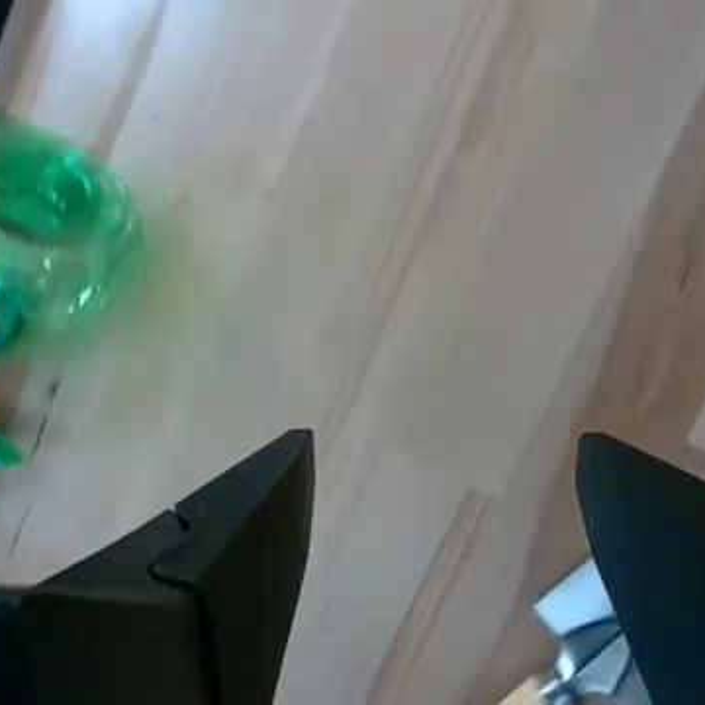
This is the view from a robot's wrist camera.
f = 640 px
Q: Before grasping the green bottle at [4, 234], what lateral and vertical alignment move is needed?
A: Left: 14.2 cm; up: 2.1 cm
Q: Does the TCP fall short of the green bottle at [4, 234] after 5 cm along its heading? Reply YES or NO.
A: YES
